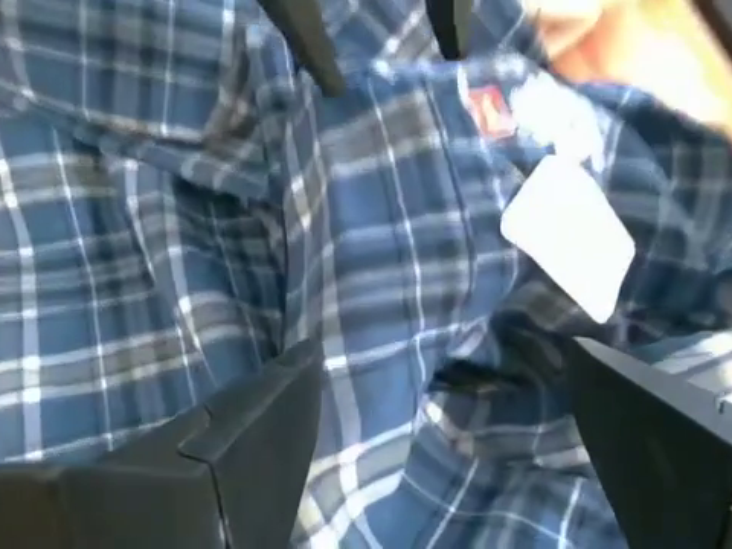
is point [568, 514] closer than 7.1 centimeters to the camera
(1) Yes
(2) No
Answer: (2)
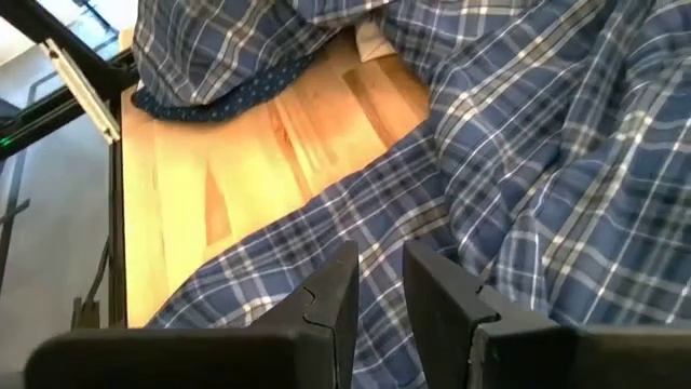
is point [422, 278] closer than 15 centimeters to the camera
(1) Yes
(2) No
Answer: (1)
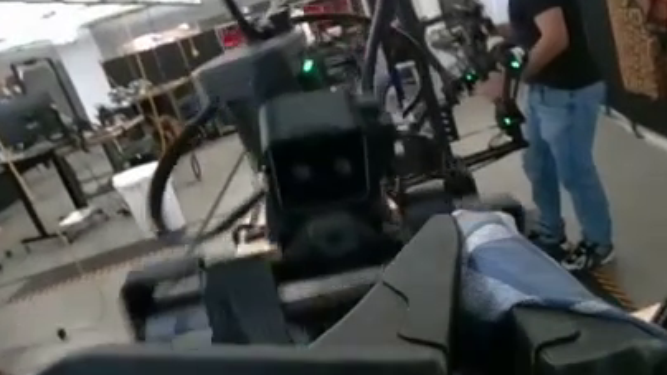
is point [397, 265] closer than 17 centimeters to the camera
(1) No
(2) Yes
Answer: (2)
